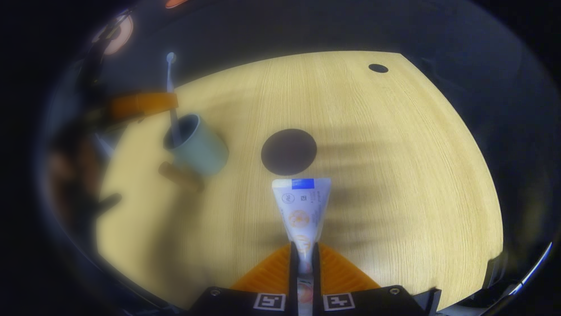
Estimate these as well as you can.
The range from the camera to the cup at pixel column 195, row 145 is 23.8cm.
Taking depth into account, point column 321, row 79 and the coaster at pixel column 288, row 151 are 23.2cm apart.
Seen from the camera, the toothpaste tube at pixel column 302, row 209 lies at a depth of 13.0cm.
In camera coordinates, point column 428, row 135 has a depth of 23.5cm.
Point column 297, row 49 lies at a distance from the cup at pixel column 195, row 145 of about 44.8cm.
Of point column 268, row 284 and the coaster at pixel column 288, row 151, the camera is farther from the coaster at pixel column 288, row 151.
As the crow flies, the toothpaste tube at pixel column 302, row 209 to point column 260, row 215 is 12.7cm.
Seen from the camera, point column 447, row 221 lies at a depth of 15.6cm.
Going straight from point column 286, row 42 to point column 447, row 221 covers 60.1cm.
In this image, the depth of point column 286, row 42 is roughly 43.4cm.
